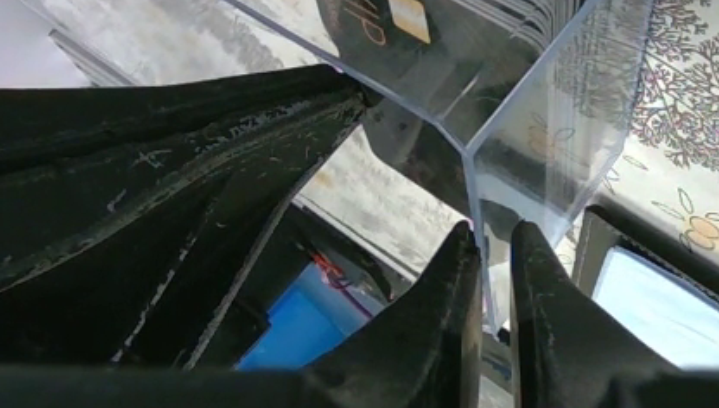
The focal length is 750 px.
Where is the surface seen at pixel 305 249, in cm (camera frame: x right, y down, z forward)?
(-3.9, 3.4, 59.9)

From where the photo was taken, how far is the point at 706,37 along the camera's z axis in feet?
0.46

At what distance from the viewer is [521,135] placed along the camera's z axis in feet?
0.43

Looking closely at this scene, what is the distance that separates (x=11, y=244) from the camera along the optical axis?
0.399 feet

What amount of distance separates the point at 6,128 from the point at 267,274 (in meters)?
0.44

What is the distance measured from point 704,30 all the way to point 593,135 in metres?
0.04

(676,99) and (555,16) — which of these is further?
(676,99)

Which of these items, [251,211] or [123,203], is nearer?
[123,203]

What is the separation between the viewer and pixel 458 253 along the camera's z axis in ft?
0.40

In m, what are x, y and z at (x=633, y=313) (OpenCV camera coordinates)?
(0.099, 0.040, 0.261)

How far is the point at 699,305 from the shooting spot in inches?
8.53

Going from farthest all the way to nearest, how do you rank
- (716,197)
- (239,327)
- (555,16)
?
(239,327) > (716,197) > (555,16)

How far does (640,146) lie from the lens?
0.19m

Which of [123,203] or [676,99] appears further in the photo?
[676,99]

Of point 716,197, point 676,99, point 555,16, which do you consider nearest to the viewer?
point 555,16

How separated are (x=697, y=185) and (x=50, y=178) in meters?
0.15

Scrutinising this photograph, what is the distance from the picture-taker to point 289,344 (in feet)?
3.12

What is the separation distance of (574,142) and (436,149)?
0.03m

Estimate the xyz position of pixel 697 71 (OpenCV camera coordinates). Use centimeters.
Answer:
(7.2, -2.8, 14.9)

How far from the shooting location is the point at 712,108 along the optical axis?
0.15 metres

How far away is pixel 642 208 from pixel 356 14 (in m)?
0.12

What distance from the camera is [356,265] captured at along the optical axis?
0.56 m

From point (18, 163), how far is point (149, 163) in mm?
20
